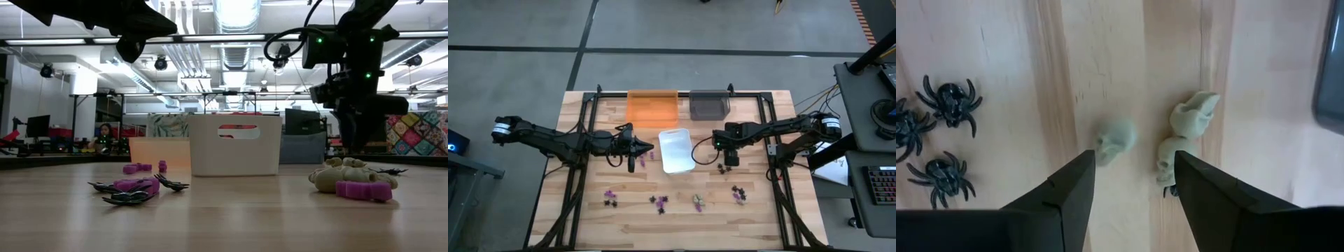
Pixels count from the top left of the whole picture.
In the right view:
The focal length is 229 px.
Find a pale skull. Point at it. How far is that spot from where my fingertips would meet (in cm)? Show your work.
Where the fingertips would meet: at (1140, 165), depth ≈ 10.9 cm
Pale skull: at (1114, 142), depth ≈ 13.0 cm
Ahead = object depth − fingertip depth = 13.0 − 10.9 = 2.1 cm
Right of the fingertips ≈ -1.3 cm
Down from the fingertips ≈ -0.9 cm
Total distance = √(ahead² + right² + down²) = √(2.1² + (-1.3)² + (-0.9)²) = 2.6 cm
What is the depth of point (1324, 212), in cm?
3.9
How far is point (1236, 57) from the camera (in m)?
0.148
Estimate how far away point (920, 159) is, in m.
0.117
